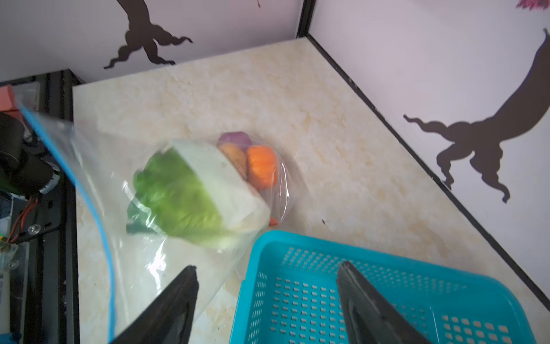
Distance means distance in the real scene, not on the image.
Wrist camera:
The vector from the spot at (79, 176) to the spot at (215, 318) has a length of 35.3 cm.
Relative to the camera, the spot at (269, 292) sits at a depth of 31.1 cm.
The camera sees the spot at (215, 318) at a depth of 29.2 cm.
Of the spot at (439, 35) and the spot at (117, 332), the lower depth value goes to the spot at (117, 332).
